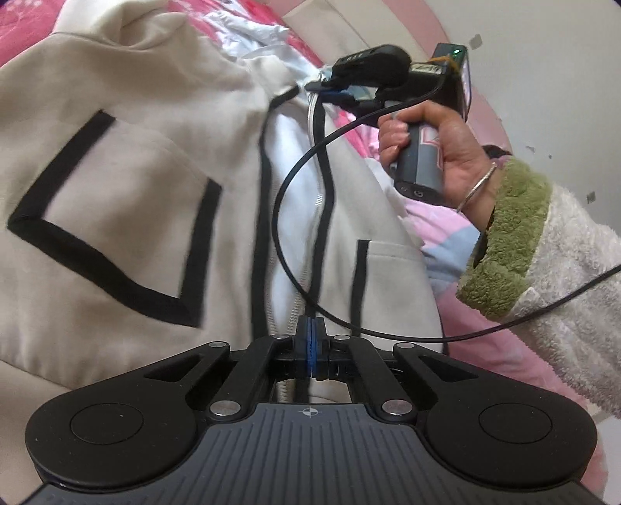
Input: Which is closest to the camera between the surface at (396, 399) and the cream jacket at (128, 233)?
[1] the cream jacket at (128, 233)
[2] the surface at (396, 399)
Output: [2]
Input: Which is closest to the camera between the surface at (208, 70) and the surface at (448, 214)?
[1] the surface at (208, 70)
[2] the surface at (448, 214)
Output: [1]
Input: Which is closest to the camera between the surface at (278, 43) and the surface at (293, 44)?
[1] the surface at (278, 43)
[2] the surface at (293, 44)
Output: [1]
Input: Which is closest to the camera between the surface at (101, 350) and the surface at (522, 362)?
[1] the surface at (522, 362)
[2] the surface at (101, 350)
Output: [2]
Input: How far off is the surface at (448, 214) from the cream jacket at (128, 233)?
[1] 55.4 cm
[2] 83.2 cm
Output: [1]
